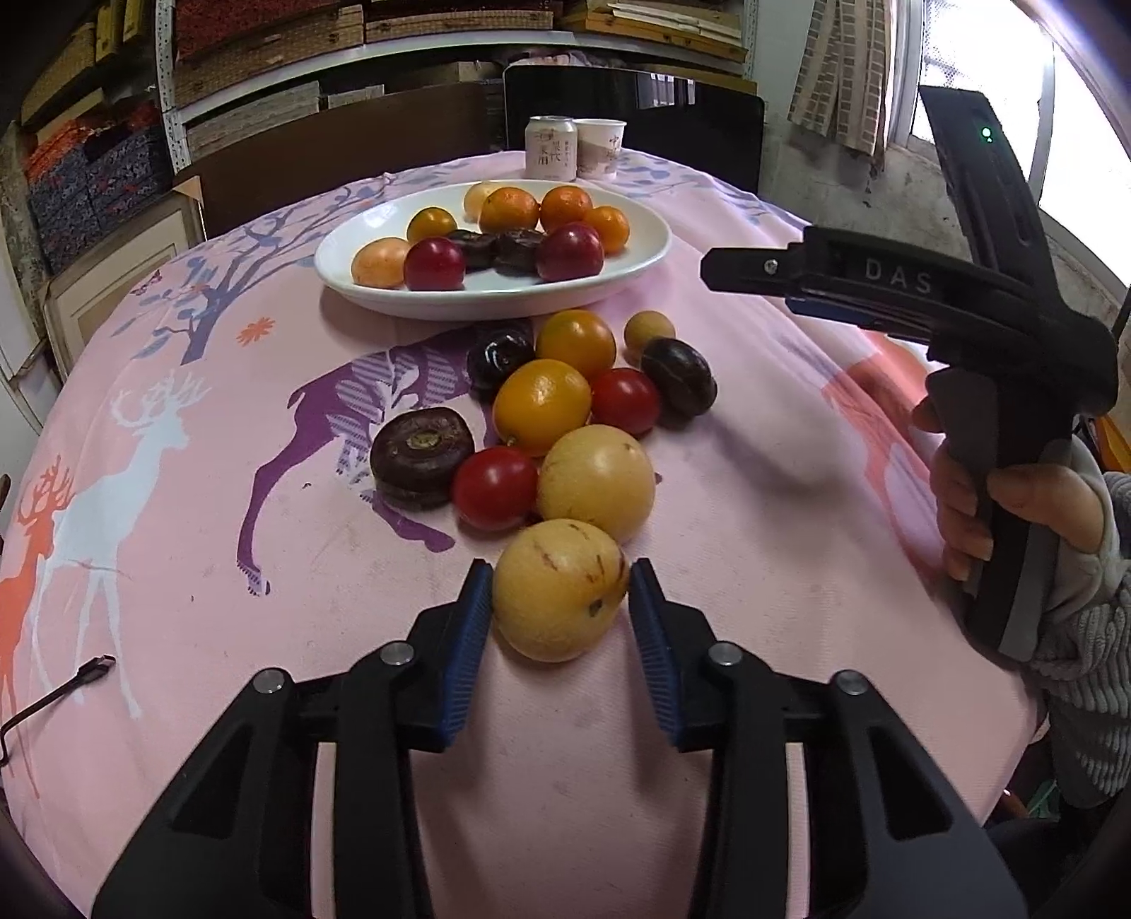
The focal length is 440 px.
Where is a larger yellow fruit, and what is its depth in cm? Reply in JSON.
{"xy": [559, 588], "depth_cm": 10.4}
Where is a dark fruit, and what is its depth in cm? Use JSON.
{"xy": [418, 451], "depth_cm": 15.4}
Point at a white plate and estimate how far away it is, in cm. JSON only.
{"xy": [488, 295], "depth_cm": 19.3}
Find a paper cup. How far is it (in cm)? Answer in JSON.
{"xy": [599, 135], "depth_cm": 42.9}
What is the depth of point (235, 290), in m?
0.29
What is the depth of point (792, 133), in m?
1.09
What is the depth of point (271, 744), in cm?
4.7
